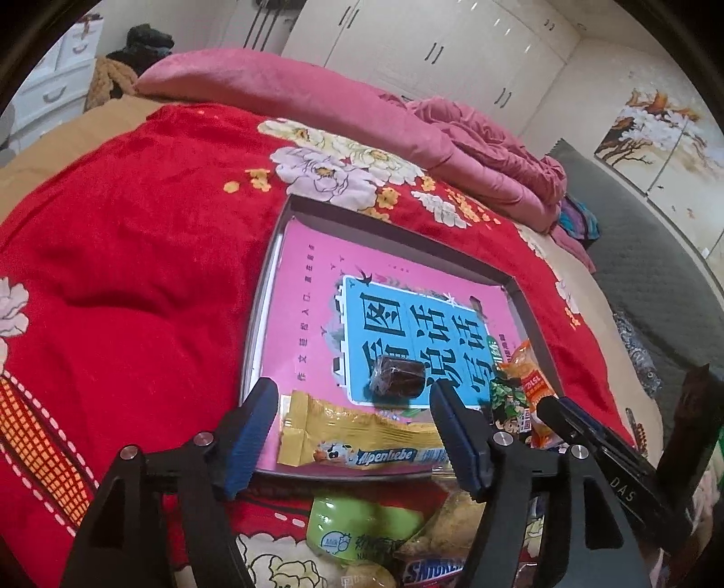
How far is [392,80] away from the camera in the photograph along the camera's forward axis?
71.41 inches

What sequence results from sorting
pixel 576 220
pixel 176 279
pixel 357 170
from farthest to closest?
1. pixel 576 220
2. pixel 357 170
3. pixel 176 279

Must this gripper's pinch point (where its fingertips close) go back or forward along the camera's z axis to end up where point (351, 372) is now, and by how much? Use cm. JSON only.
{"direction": "forward", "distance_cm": 5.6}

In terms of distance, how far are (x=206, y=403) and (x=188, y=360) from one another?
1.18 inches

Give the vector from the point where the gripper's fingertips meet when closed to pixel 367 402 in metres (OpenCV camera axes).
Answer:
(0.007, 0.026, 0.047)

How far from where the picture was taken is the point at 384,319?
0.231 meters

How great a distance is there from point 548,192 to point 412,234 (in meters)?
0.885

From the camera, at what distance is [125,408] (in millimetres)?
102

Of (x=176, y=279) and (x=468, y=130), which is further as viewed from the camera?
(x=468, y=130)

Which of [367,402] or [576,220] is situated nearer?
[367,402]

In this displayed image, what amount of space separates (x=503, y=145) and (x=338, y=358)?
964 millimetres

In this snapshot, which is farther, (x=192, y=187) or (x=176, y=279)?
(x=192, y=187)

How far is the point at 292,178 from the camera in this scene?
29.8 cm

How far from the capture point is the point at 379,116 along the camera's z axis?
51.6cm

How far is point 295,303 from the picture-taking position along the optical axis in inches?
7.89

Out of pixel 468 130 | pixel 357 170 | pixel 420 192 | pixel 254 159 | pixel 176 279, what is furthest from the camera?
pixel 468 130

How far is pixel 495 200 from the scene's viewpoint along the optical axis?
27.14 inches

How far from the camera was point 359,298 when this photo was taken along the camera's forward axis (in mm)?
232

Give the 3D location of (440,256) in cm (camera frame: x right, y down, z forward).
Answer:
(9.7, -6.2, 30.8)

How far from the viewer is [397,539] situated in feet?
0.396

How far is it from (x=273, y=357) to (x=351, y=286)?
0.318ft

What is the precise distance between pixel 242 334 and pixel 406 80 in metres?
2.658

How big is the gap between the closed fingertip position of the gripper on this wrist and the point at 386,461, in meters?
0.053

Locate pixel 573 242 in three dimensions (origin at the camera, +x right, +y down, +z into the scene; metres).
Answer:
(1.141, -0.356, 1.117)

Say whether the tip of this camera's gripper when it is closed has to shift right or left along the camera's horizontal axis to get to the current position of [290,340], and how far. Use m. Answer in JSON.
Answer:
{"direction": "left", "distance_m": 0.044}

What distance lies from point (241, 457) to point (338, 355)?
0.122 m

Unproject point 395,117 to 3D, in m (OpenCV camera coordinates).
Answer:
(0.092, -0.453, 0.542)
